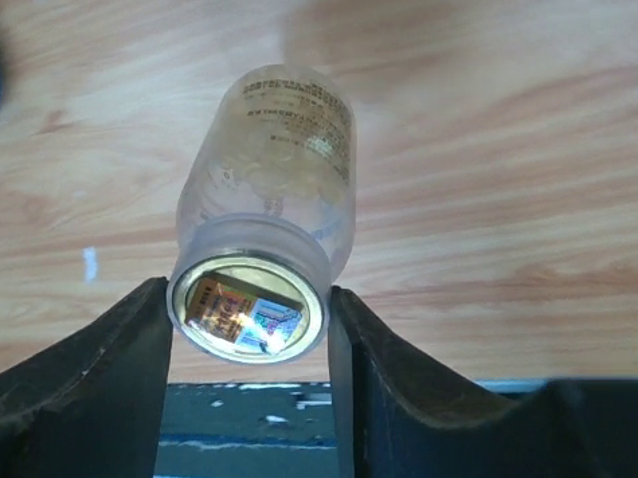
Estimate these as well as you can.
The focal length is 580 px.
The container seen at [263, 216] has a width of 47 millimetres.
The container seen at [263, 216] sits 138 millimetres from the camera.
